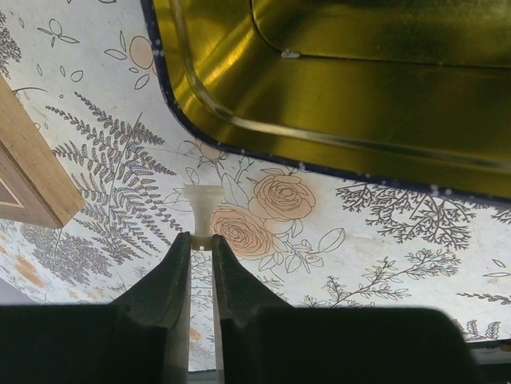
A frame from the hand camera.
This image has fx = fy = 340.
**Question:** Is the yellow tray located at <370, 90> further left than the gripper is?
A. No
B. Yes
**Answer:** A. No

